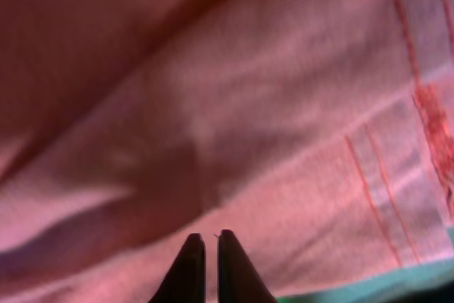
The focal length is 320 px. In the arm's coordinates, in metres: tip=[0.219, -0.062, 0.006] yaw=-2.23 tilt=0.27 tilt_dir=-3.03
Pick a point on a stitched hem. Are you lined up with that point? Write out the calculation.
Stitched hem: pixel (432, 131)
Spot straight below the gripper: (197, 205)
Error right in the picture ≈ 0.080 m
Error up in the picture ≈ 0.023 m
Picture right, in the arm's axes = (cos(yaw), sin(yaw)) = (cos(-2.23), sin(-2.23)) = (-0.612, -0.790)
Picture up, in the arm's axes = (-sin(yaw), cos(yaw)) = (0.790, -0.612)
Move = error right · picture right + error up · picture up = 0.080 · (-0.612, -0.790) + 0.023 · (0.790, -0.612) = (-0.031, -0.077) m
New position = tip + move = (0.219, -0.062) + (-0.031, -0.077) = (0.188, -0.139) m
Length of the move = √((-0.031)² + (-0.077)²) = 0.083 m
Lined up (within 0.02 m)? 0.083 ≥ 0.02, so no
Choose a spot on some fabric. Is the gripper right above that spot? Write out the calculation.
Fabric: pixel (193, 90)
Spot straight below the gripper: (197, 205)
Error right in the picture ≈ -0.001 m
Error up in the picture ≈ 0.045 m
Picture right, in the arm's axes = (cos(yaw), sin(yaw)) = (cos(-2.23), sin(-2.23)) = (-0.612, -0.790)
Picture up, in the arm's axes = (-sin(yaw), cos(yaw)) = (0.790, -0.612)
Move = error right · picture right + error up · picture up = -0.001 · (-0.612, -0.790) + 0.045 · (0.790, -0.612) = (0.036, -0.027) m
New position = tip + move = (0.219, -0.062) + (0.036, -0.027) = (0.255, -0.089) m
Length of the move = √(0.036² + (-0.027)²) = 0.045 m
Lined up (within 0.02 m)? 0.045 ≥ 0.02, so no
